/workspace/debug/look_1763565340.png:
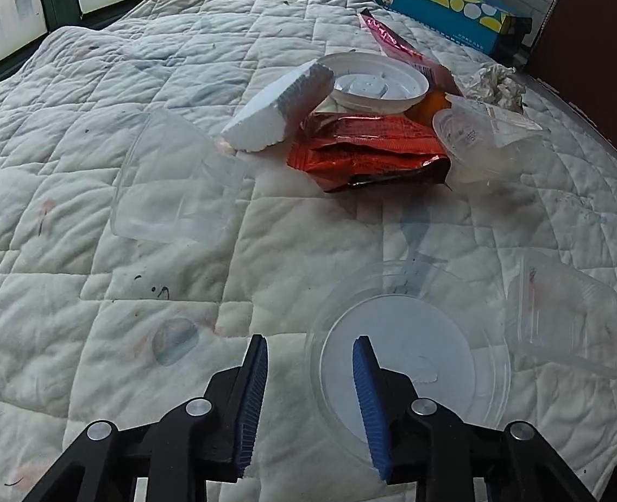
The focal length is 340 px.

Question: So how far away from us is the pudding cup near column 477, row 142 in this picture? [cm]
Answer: 16.5

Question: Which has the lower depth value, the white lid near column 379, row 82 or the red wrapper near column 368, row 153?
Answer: red wrapper

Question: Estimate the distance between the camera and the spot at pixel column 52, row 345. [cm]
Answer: 12.4

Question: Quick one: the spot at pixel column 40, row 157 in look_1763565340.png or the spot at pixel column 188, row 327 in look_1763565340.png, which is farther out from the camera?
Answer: spot at pixel column 40, row 157 in look_1763565340.png

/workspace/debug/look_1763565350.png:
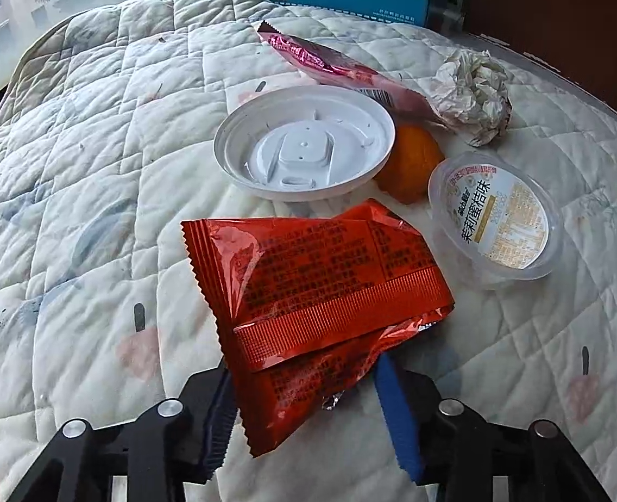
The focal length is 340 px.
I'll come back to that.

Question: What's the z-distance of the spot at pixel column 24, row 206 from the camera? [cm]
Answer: 16.9

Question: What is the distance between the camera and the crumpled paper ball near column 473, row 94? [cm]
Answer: 17.1

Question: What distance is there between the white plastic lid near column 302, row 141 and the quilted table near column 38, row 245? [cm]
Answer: 17.1

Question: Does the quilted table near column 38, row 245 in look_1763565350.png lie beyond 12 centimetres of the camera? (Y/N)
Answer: Y

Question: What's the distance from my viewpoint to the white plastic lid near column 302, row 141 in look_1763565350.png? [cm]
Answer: 18.0

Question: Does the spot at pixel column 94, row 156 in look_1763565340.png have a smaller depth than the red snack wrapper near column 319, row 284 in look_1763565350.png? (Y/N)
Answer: N

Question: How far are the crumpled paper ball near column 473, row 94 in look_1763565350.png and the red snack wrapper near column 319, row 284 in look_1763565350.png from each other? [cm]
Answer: 15.9

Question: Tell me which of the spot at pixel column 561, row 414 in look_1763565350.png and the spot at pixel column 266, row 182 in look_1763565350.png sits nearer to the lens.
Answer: spot at pixel column 561, row 414 in look_1763565350.png

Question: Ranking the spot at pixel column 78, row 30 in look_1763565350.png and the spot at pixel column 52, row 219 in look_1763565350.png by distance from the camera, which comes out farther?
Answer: spot at pixel column 78, row 30 in look_1763565350.png

